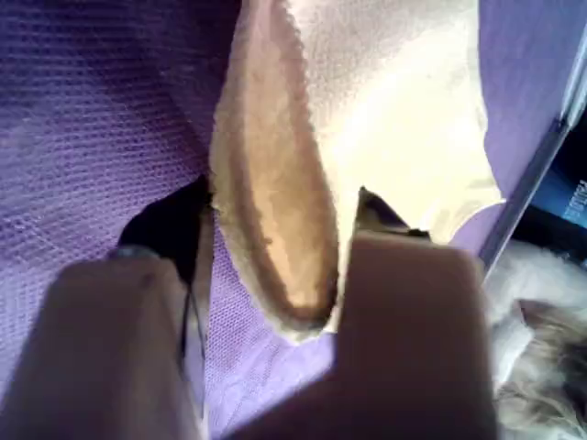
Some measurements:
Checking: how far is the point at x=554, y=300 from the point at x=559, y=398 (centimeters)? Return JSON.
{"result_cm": 17.4}
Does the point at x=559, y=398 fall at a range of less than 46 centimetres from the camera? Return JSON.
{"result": false}
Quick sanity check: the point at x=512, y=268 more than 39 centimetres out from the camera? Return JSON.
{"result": true}
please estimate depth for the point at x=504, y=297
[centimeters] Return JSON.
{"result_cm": 83.5}
